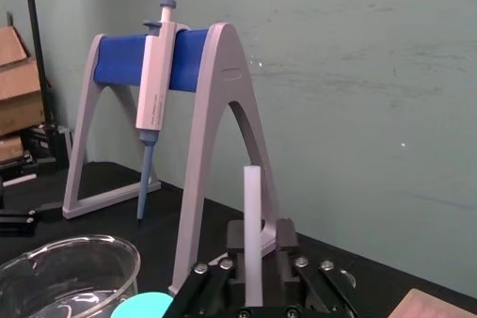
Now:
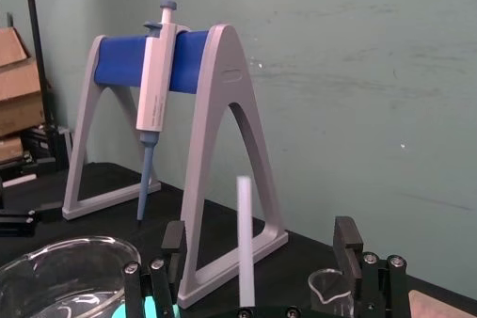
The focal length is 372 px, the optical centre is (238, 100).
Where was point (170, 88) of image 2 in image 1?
[170, 87]
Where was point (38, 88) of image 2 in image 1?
[38, 88]
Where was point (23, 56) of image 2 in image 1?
[22, 56]
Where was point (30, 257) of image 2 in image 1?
[29, 256]
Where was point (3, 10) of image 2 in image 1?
[3, 10]
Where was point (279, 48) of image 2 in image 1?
[279, 47]
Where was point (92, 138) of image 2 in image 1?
[92, 138]
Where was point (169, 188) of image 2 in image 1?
[169, 187]
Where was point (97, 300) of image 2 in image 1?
[96, 299]
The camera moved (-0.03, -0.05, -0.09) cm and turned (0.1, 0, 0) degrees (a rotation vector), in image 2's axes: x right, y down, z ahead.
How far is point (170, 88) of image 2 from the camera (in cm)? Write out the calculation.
Same point in image 1: (170, 87)
Lens distortion: small
With the camera's turn undone = (170, 87) rotated by (-0.1, 0, 0) degrees = (170, 88)
Parallax in x = 170 − 170 = 0 px, too small to triangulate
Depth by eye ≈ 42.0 cm
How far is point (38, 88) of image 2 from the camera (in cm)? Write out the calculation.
Same point in image 1: (38, 88)
Lens distortion: small
With the camera's turn undone = (38, 88) rotated by (-0.1, 0, 0) degrees = (38, 89)
Parallax in y = 89 − 88 = 1 px, too small to triangulate
Depth by eye ≈ 163.7 cm
